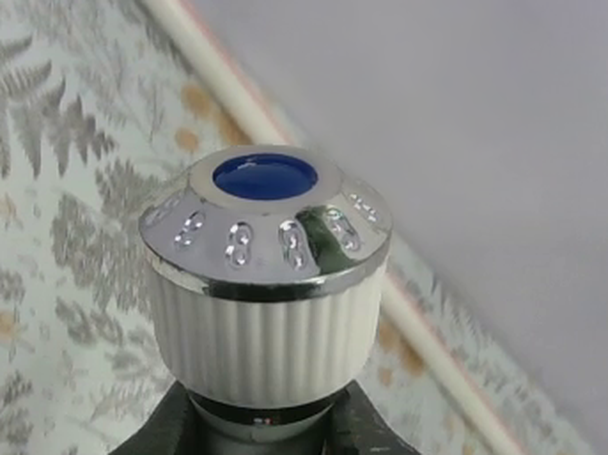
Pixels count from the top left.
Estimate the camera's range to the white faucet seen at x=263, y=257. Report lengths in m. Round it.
Approx. 0.10 m
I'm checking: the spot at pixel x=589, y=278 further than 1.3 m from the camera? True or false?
False
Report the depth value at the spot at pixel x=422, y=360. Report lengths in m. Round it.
Approx. 0.66 m
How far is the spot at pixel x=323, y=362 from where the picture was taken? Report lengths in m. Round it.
Approx. 0.11 m
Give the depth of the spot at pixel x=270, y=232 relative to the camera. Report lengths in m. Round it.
Approx. 0.10 m
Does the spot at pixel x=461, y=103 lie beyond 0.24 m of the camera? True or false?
True
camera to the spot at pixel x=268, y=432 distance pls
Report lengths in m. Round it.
Approx. 0.11 m
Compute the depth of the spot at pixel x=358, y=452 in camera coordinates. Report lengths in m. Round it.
Approx. 0.10 m
